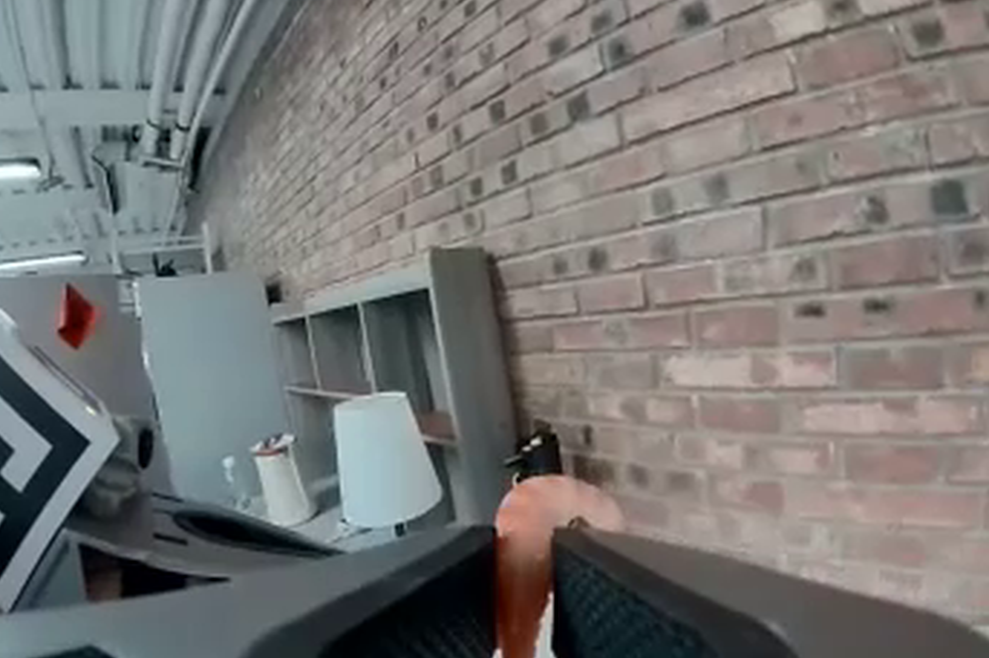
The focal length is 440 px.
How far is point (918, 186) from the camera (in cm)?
35.6
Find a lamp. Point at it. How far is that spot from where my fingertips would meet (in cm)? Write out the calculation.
Where the fingertips would meet: pixel (494, 520), depth ≈ 10.7 cm
Lamp: pixel (384, 468), depth ≈ 59.5 cm
Forward = object depth - fingertip depth = 59.5 - 10.7 = 48.8 cm
Right of the fingertips ≈ -19.1 cm
Down from the fingertips ≈ 16.9 cm
Distance = √(forward² + right² + down²) = √(48.8² + (-19.1)² + 16.9²) = 55.1 cm
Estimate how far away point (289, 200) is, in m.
1.48
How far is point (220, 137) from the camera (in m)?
2.23
